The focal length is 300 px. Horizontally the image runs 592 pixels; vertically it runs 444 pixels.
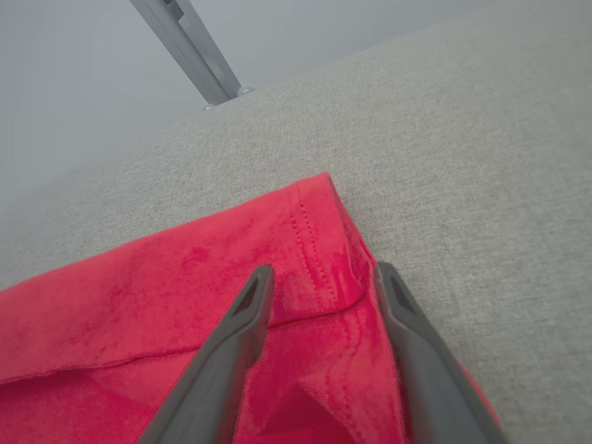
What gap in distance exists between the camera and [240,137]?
229 millimetres

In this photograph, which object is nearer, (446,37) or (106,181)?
(446,37)

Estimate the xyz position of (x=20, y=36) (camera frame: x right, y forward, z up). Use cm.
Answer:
(-44.3, 49.6, 29.8)

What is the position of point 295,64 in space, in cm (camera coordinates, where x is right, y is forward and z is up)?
(-0.1, 51.7, 26.6)

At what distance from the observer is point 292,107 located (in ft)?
0.751

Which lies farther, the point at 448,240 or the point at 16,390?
the point at 16,390

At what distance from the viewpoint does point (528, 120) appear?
0.458ft

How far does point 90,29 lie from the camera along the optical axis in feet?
1.593

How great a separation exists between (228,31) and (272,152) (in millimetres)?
394

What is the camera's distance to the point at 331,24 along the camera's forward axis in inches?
18.08

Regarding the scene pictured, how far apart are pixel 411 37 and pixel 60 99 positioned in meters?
0.646

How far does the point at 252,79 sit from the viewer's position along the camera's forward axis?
1.799 feet

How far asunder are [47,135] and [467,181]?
0.818 metres

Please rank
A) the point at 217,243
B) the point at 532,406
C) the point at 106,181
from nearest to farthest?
1. the point at 532,406
2. the point at 217,243
3. the point at 106,181

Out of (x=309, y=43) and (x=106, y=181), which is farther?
(x=309, y=43)

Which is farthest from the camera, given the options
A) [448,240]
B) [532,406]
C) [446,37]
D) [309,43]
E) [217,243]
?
[309,43]

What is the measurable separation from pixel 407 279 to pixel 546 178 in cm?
7.3

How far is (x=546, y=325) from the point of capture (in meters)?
0.089

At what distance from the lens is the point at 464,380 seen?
6.1cm

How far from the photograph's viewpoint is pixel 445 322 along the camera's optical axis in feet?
0.329

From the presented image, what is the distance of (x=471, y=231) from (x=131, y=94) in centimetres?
63.6

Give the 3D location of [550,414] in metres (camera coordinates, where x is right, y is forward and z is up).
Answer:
(0.071, 0.077, -0.054)

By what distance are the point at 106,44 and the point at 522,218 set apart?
2.047ft
